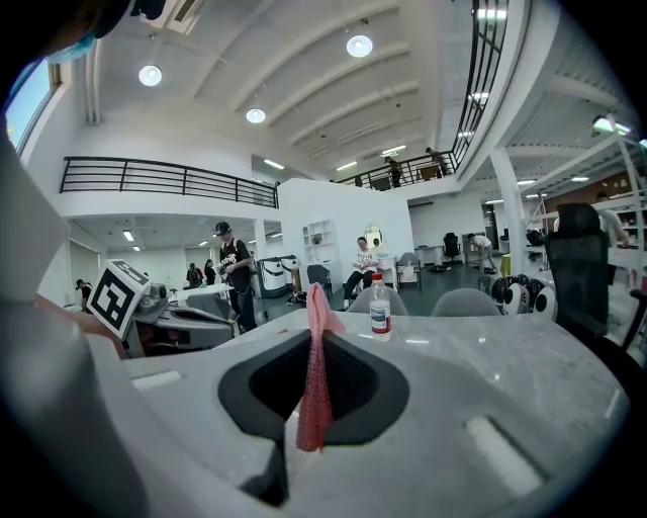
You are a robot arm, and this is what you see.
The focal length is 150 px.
1. For this image, determine the depth of pixel (193, 179). Answer in feet.
10.0 ft.
2. For this image, determine the depth of pixel (448, 208). Answer in feet.
13.3 ft.
3. For this image, determine the depth of pixel (263, 202). Answer in feet.
16.9 ft.
